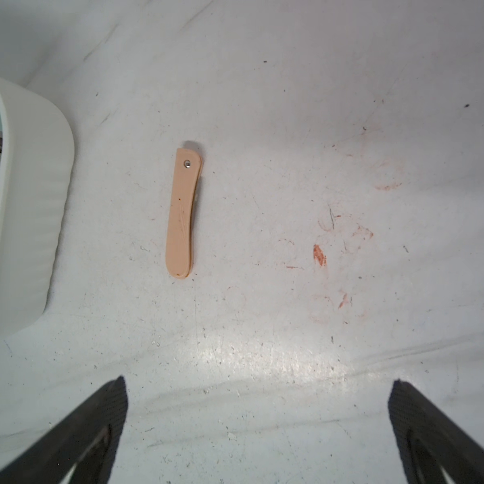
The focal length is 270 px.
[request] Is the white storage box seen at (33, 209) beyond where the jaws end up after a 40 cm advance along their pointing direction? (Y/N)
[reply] N
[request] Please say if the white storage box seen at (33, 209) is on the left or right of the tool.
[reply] left
